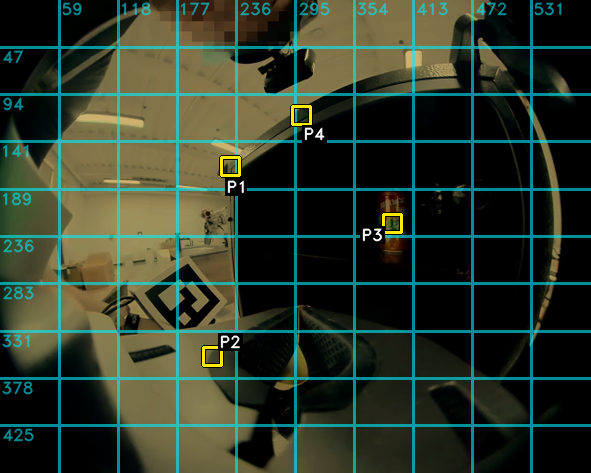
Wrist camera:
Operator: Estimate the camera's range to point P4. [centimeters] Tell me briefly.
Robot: The distance between the lens and point P4 is 12.5 centimeters.
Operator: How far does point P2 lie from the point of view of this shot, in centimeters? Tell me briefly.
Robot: From where the picture was taken, point P2 is about 4.9 centimeters away.
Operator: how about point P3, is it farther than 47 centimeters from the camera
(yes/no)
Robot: No.
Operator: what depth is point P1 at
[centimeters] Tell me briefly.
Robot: Seen from the camera, point P1 lies at a depth of 21.5 centimeters.
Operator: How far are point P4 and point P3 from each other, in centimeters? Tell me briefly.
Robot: As the crow flies, point P4 to point P3 is 21.1 centimeters.
